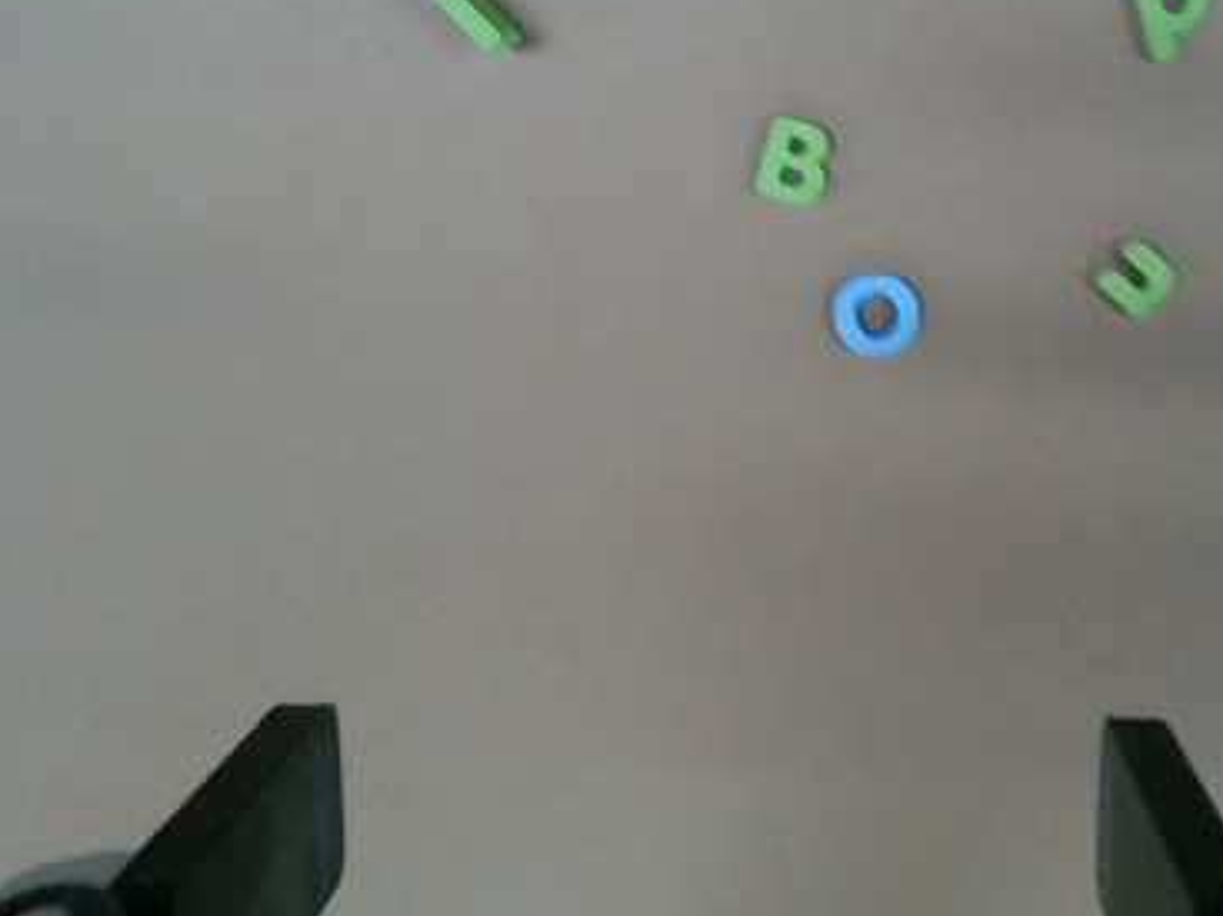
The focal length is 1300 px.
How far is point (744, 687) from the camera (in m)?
0.55
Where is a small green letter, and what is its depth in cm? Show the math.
Location: (798, 144)
Opposite edges: (790, 204), (798, 118)
Size in the image = √((798 − 790)² + (204 − 118)²) = 86 px
Actual size ≈ 3.3 cm
Distance = focal length × actual size / size in the image = 1300 × 3.3 / 86 = 49.9 cm
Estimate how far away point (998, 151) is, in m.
0.49
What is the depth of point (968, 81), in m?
0.48
